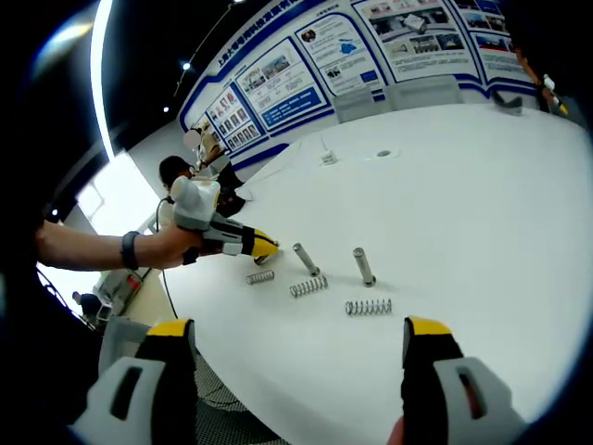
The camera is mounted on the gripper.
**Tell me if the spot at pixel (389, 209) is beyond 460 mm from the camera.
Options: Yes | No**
No

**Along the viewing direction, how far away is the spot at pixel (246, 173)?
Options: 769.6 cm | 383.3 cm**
383.3 cm

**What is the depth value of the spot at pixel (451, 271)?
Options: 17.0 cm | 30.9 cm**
17.0 cm

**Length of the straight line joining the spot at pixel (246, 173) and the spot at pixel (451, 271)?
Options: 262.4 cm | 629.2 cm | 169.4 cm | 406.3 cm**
406.3 cm

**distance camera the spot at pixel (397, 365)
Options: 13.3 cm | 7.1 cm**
13.3 cm

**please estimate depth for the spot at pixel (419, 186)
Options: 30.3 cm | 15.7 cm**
30.3 cm

